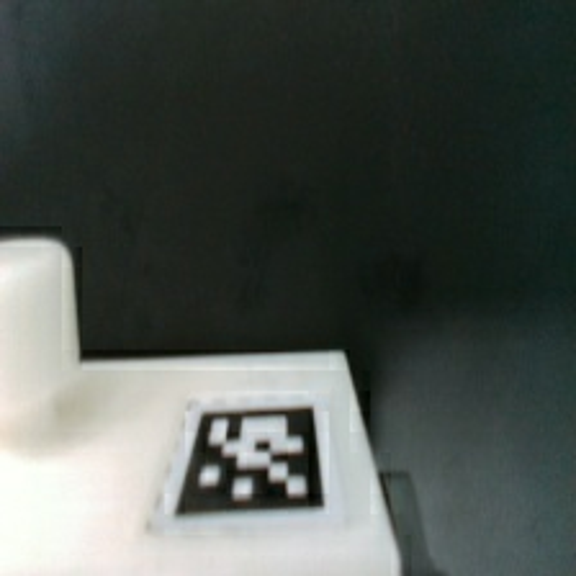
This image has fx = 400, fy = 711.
What's the depth of the spot at pixel (443, 507) in this frame? Use centimeters.
9.7cm
Compute the depth of the spot at pixel (171, 415) in camera coordinates. Use centimeters.
7.2cm
What's the straight distance from the spot at pixel (443, 507) over to the spot at pixel (469, 513)? Use centimeters.
0.6cm
Are the camera and the spot at pixel (176, 189) less than 10cm apart? Reply YES or NO.
YES
